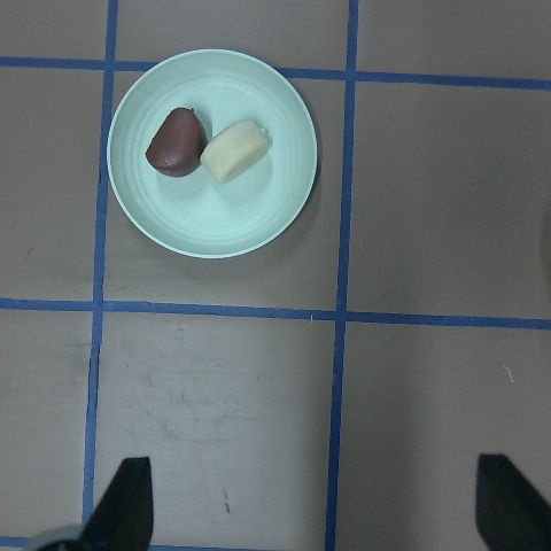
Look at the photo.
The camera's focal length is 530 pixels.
| range to the mint-green plate located at 193,215 from gripper tips | 15.5 inches |
